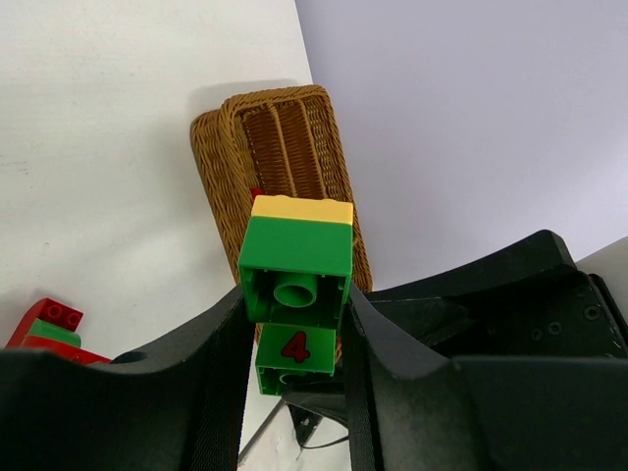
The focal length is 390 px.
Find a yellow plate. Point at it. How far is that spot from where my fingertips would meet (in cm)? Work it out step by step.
Where the fingertips would meet: at (297, 283), depth ≈ 14.9 cm
Yellow plate: at (301, 208), depth ≈ 11.5 cm
Ahead = object depth − fingertip depth = 11.5 − 14.9 = -3.4 cm
Right of the fingertips ≈ 0.3 cm
Down from the fingertips ≈ -2.6 cm
Total distance = √(ahead² + right² + down²) = √((-3.4)² + 0.3² + (-2.6)²) = 4.3 cm
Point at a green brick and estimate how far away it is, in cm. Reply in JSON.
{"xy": [297, 270], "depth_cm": 10.2}
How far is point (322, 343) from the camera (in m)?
0.141
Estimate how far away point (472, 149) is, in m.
0.686
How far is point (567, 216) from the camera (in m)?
0.662
